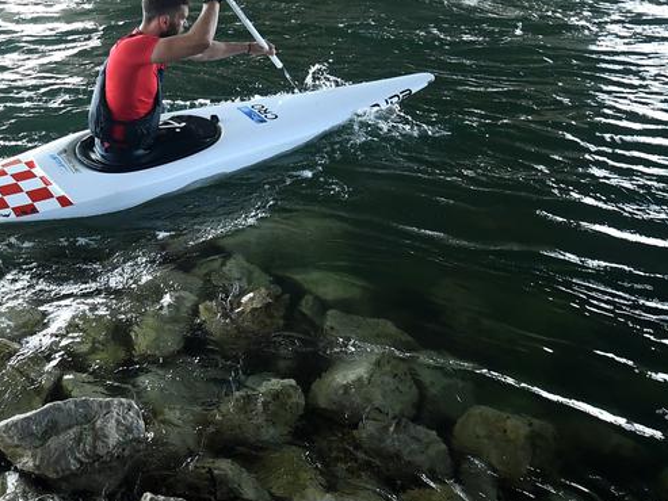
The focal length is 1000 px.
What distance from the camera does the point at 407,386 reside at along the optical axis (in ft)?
13.3

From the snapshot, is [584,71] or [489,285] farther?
[584,71]

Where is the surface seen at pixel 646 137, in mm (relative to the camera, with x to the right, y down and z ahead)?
(2011, -742, 6703)

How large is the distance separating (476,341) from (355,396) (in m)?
0.81

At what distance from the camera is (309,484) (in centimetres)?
347

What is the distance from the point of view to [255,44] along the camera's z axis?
6687mm

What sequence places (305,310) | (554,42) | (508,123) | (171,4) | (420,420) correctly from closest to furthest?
(420,420) < (305,310) < (171,4) < (508,123) < (554,42)

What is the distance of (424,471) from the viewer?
3627mm

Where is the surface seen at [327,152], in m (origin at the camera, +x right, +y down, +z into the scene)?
(-0.05, -0.65, 6.57)

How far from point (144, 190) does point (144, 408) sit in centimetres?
221

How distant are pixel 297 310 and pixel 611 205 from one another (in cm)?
213

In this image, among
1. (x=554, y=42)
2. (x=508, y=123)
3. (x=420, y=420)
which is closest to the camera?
(x=420, y=420)

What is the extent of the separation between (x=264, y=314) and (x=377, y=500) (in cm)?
129

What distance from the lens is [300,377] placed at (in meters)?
4.14

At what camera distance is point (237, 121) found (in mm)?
6342

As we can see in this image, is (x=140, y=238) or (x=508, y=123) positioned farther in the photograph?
(x=508, y=123)

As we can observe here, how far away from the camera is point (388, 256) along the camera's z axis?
5258 mm

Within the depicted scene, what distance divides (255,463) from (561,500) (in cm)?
106

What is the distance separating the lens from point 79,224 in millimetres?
5499

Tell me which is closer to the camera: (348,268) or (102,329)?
(102,329)

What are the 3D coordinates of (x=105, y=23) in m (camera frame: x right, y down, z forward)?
(-2.10, -2.08, 8.90)

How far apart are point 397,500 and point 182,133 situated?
3.19 meters

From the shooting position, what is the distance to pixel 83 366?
13.2ft
